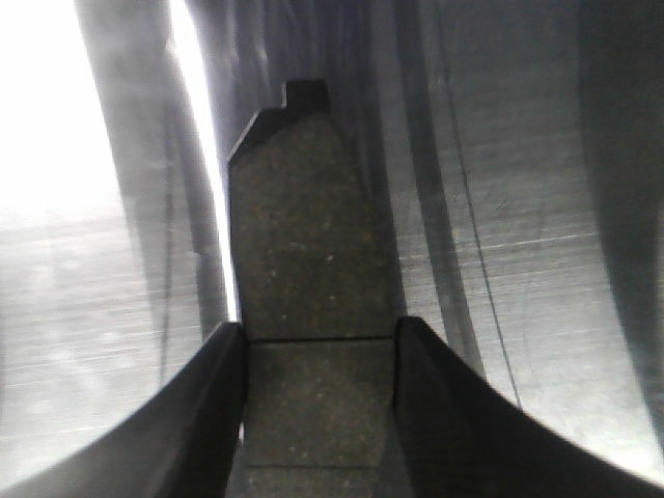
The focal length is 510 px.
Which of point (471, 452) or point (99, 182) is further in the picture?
point (99, 182)

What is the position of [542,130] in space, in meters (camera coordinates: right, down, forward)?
(0.080, -0.034, 0.188)

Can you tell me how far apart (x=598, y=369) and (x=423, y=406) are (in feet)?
0.374

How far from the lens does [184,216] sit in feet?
0.596

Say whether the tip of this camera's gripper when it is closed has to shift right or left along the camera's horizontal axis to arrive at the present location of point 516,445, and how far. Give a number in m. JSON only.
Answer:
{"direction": "right", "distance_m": 0.026}

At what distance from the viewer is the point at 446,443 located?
8.1 cm

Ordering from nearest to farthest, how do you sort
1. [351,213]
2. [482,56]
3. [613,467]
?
[613,467] → [351,213] → [482,56]

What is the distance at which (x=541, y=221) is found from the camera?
18.4 cm

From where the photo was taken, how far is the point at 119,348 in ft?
0.588

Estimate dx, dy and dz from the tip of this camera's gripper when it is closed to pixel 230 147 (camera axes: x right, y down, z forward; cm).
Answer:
(-2.9, -5.5, 4.6)

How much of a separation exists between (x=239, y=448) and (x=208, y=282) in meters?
0.066

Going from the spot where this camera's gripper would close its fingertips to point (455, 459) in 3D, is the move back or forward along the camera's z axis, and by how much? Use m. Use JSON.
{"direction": "back", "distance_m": 0.045}

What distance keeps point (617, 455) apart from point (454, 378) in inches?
5.15

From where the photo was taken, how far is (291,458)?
0.378 feet

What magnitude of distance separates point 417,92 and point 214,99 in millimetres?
66

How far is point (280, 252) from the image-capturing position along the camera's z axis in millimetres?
110

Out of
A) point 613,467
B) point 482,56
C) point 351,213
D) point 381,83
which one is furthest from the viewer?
point 482,56

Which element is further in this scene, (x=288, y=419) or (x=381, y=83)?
(x=381, y=83)

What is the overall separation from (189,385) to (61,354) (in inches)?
4.37

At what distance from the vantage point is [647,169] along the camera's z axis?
0.176 meters

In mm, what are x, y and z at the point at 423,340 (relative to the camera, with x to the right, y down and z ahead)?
(21, 23, 104)

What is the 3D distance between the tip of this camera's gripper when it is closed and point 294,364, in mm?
11

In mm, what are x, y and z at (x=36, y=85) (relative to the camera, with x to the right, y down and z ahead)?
(-93, -46, 170)

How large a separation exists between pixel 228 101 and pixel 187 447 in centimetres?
11.8

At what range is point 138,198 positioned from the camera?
18.1cm

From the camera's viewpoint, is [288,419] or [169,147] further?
[169,147]

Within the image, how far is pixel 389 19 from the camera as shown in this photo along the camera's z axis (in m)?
0.163
